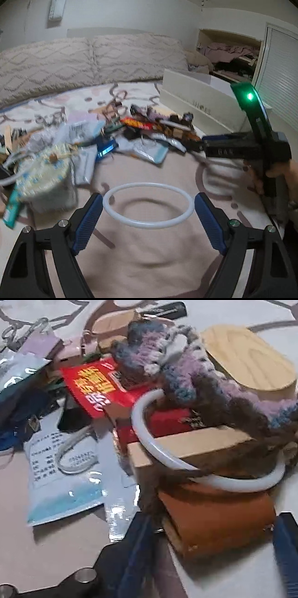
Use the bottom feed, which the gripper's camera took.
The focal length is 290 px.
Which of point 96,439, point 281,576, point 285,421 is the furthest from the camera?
point 96,439

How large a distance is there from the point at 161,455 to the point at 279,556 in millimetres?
64

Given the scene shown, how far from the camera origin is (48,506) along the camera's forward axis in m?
0.155

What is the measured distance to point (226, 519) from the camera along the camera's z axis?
11.0 cm

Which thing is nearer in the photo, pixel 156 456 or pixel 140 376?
pixel 156 456

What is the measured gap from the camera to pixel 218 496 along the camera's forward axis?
0.117 m

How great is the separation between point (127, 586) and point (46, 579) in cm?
7.4

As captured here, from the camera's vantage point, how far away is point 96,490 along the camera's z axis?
15.7cm

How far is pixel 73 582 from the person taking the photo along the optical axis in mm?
78

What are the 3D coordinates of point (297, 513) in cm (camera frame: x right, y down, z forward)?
(7.0, 3.1, 12.4)

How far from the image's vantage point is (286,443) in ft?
0.426

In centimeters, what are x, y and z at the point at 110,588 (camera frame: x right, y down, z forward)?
(-1.3, 4.0, 7.8)

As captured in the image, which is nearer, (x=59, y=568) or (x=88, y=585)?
(x=88, y=585)

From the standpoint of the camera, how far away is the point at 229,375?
16.6cm

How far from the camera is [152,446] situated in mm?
119

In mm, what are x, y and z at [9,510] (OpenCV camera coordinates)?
(-91, 38, 170)

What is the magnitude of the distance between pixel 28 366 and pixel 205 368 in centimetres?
14.5

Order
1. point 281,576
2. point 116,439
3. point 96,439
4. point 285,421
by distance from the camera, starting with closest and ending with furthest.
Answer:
point 281,576, point 285,421, point 116,439, point 96,439

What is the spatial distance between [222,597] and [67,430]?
141 mm

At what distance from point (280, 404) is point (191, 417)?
47mm

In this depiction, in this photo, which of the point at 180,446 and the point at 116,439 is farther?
the point at 116,439

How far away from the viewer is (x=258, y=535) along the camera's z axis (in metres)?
0.114

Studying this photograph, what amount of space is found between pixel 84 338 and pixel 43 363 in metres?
0.045
